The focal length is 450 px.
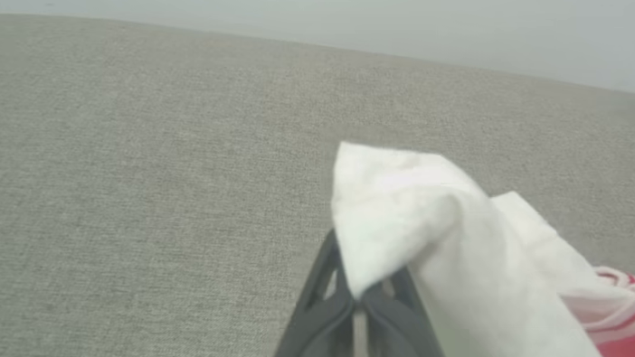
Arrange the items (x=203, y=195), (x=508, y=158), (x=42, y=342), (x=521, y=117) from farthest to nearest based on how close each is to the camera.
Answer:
(x=521, y=117)
(x=508, y=158)
(x=203, y=195)
(x=42, y=342)

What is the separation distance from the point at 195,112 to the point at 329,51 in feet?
0.569

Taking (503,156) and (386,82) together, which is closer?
(503,156)

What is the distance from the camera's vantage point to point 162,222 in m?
0.250

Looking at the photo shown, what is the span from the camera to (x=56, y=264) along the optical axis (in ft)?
0.748

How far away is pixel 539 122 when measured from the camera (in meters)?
0.367

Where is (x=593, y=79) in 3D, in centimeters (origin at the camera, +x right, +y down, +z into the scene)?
(42.7, -15.7, 64.0)

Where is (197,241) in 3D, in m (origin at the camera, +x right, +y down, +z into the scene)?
(-0.063, 0.034, 0.241)

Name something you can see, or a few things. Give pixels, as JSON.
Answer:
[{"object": "white sleeve", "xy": [438, 256]}]

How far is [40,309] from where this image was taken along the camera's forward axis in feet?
0.694

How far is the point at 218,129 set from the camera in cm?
31.7

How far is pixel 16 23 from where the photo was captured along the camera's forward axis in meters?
0.446

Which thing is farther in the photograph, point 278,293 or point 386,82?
point 386,82

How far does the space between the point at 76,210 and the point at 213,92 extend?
0.142m

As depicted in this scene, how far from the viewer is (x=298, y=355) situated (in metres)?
0.066

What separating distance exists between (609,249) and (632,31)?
506mm

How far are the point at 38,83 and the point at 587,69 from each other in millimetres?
683

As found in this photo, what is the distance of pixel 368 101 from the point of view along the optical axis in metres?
0.365
